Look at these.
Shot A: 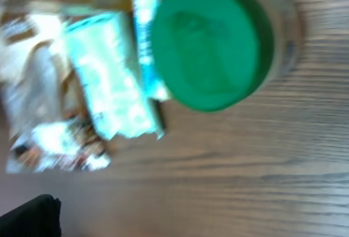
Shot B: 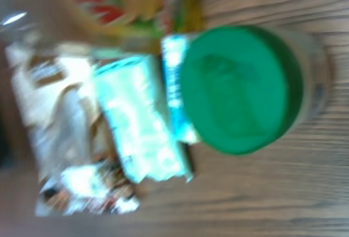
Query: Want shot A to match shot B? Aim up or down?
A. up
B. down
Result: A
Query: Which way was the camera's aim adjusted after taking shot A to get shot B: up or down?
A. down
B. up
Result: B
